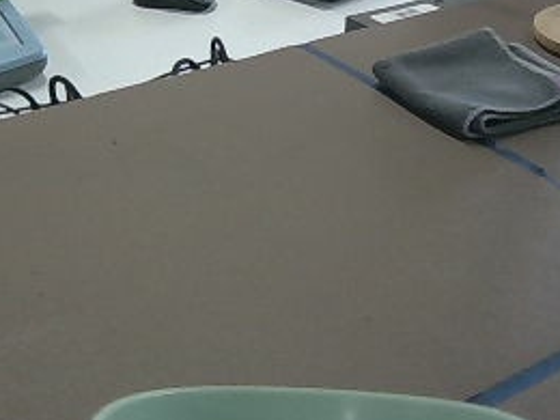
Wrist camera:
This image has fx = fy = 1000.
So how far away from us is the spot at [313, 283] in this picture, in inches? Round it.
Depth: 21 inches.
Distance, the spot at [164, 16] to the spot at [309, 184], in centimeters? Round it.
approx 62 centimeters
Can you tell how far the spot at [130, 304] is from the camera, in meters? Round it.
Approximately 0.52 meters.
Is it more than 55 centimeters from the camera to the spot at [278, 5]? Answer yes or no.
yes
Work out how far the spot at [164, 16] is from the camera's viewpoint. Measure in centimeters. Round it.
Depth: 119 centimeters.
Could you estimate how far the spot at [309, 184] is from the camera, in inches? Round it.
Around 25 inches.
